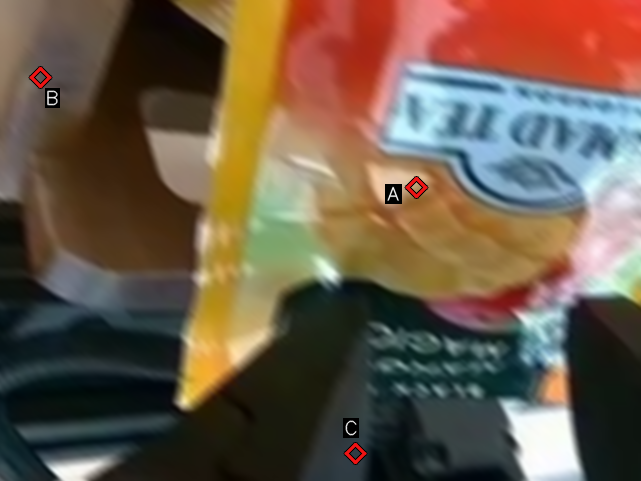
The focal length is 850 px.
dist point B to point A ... 4.5 cm.
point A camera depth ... 9.7 cm.
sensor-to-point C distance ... 8.8 cm.
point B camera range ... 9.8 cm.
